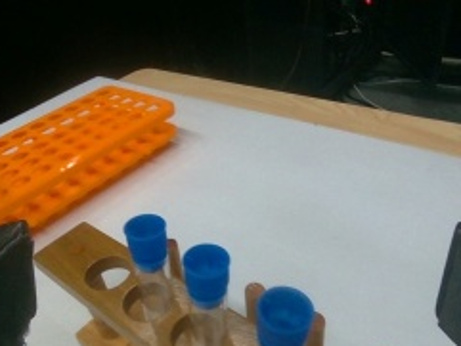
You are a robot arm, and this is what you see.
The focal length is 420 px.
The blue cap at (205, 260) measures 0.5 in across.
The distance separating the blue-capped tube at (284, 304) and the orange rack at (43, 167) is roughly 12.2 in.
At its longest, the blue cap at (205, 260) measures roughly 0.8 in.
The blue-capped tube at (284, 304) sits 4.9 in from the camera.
